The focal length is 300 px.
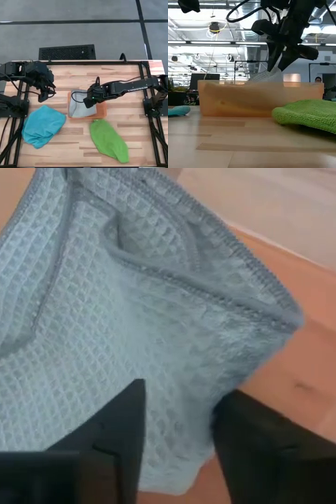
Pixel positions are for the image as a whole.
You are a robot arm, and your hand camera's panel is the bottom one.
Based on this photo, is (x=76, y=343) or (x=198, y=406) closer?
(x=198, y=406)

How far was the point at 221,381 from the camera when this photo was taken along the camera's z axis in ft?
0.305

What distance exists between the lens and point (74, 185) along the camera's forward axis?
16.5 centimetres

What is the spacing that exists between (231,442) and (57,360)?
0.419 ft

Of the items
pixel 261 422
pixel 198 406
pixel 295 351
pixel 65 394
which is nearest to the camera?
pixel 261 422

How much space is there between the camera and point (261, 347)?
8.9 cm

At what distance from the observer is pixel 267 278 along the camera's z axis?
103 mm

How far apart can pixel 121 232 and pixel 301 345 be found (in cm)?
13.3

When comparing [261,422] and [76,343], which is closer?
[261,422]

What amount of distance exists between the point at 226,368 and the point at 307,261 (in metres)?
0.144

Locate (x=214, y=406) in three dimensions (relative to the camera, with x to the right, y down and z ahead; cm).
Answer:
(1.4, 2.2, 9.4)

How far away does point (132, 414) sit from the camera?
2.97 inches

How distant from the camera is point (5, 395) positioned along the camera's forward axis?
172mm

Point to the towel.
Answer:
[118,308]

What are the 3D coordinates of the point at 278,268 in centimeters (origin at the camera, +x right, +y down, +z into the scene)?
(7.3, -4.5, 20.5)

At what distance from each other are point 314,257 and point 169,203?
11.6 cm

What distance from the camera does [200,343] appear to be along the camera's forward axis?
0.320 feet

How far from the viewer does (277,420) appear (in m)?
0.074
